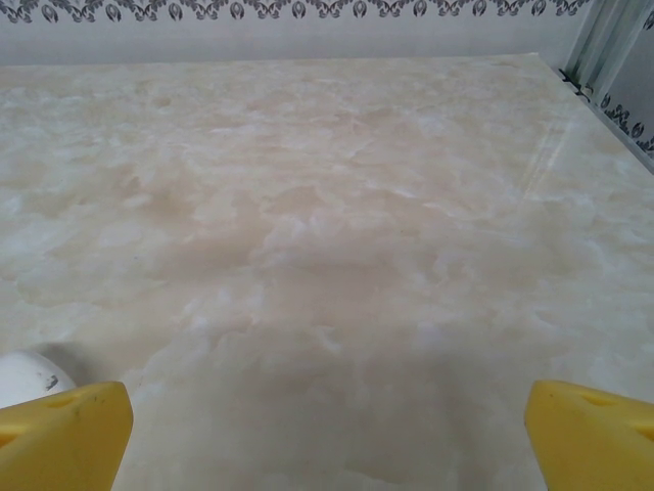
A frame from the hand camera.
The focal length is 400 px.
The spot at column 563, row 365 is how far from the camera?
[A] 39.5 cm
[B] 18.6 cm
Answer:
B
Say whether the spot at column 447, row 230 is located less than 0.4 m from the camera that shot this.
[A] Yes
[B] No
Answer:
A
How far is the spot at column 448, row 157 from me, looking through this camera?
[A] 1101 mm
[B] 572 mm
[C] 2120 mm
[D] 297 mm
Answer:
D
